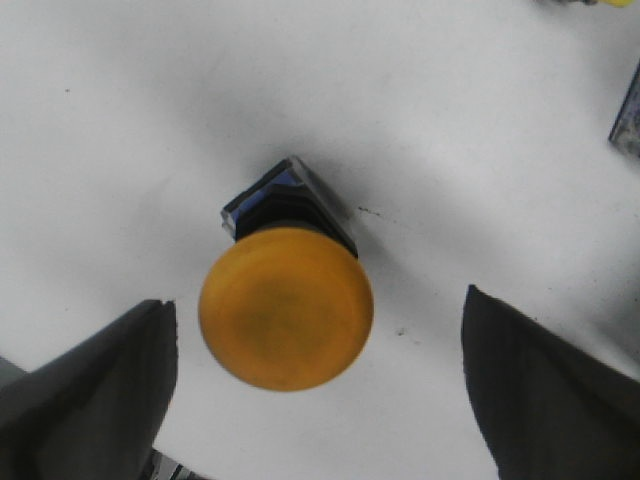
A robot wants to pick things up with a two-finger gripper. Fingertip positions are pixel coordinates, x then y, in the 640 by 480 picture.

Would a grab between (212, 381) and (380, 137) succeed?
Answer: Yes

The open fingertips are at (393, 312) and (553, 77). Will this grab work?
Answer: No

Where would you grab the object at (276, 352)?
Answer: [[175, 262], [400, 270]]

